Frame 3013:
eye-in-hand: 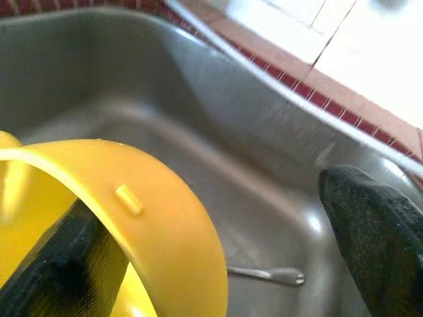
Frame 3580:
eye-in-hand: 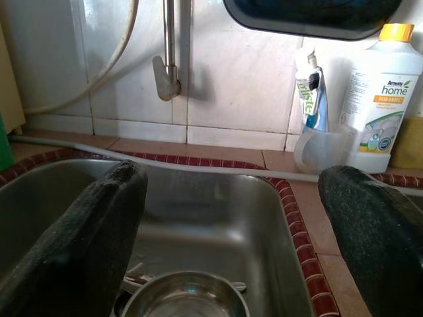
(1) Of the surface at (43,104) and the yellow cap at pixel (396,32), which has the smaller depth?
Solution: The yellow cap at pixel (396,32).
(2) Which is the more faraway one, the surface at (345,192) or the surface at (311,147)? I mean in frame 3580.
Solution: The surface at (311,147).
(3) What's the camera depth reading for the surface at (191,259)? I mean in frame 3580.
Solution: Around 457mm.
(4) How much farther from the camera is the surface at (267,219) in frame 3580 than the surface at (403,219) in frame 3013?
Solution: 348mm.
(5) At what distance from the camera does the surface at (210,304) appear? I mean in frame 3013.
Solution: Around 83mm.
